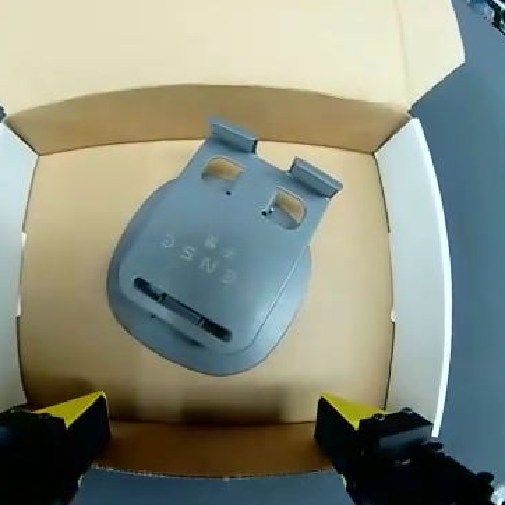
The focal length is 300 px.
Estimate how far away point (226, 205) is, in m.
0.100
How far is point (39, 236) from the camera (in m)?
0.129
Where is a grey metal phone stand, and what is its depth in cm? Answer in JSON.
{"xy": [211, 265], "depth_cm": 10.0}
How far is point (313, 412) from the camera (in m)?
0.121
